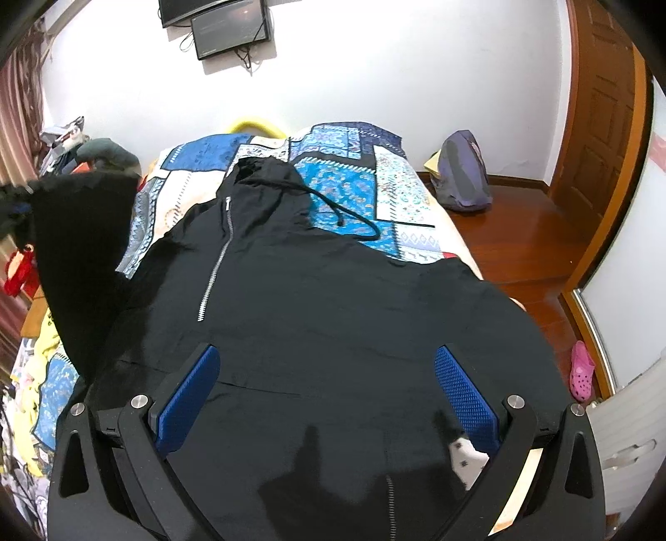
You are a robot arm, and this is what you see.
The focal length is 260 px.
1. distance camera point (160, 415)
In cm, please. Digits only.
6.0
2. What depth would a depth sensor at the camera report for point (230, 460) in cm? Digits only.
16.0
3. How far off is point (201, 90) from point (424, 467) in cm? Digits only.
161.4
